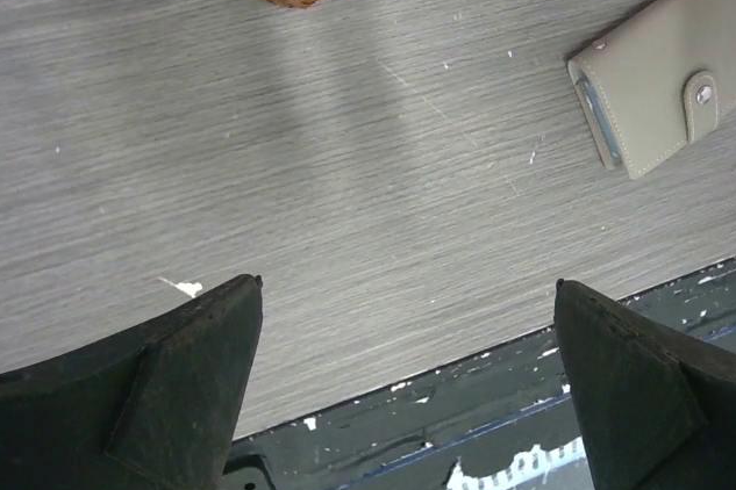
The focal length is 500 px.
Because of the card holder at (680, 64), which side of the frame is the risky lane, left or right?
Right.

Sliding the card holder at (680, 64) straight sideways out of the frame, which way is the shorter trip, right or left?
Right.

